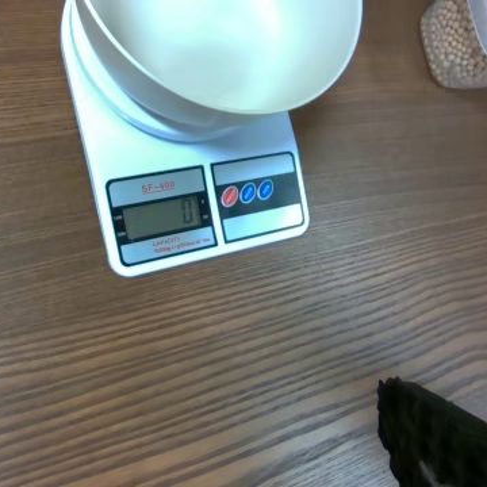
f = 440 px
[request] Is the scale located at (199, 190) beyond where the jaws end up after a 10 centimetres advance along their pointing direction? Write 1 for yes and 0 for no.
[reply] 1
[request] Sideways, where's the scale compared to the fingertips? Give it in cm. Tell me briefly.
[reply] Best guess: 0.9 centimetres right.
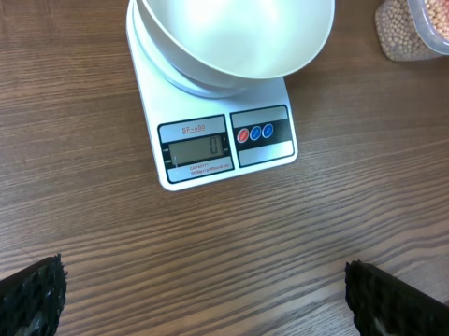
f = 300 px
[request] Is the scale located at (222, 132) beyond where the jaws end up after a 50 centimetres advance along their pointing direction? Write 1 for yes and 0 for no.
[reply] 0
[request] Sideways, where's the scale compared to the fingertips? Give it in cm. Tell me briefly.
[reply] Best guess: 0.9 centimetres right.
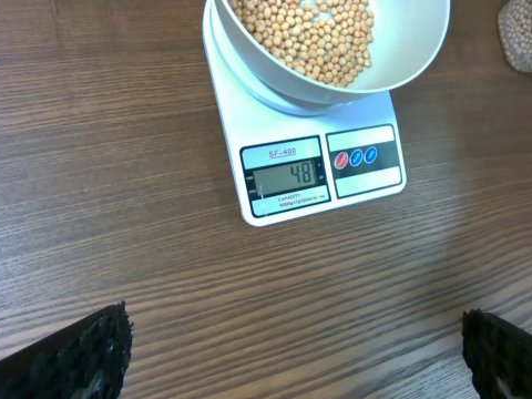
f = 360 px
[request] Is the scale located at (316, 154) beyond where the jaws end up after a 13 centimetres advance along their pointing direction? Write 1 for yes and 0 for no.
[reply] 1
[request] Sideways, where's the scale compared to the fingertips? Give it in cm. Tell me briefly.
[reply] Best guess: 0.8 centimetres right.
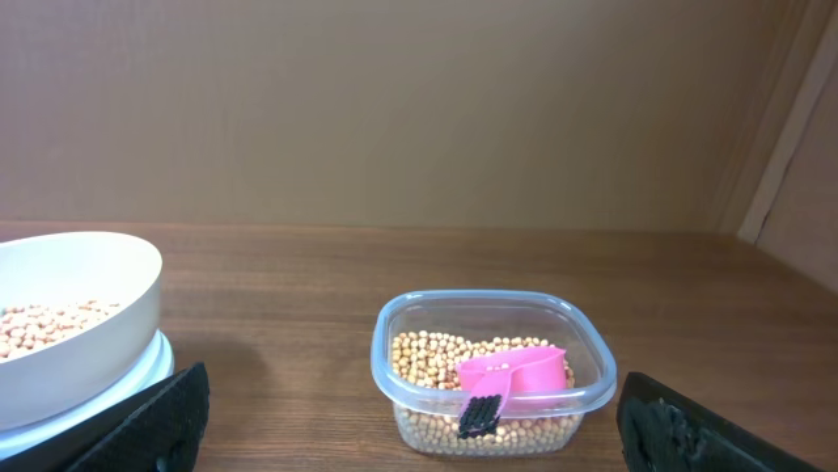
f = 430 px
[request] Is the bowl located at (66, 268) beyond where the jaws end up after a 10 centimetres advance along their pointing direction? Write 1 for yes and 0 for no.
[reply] 1
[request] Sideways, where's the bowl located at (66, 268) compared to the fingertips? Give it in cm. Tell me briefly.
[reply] Best guess: 28.8 centimetres left.
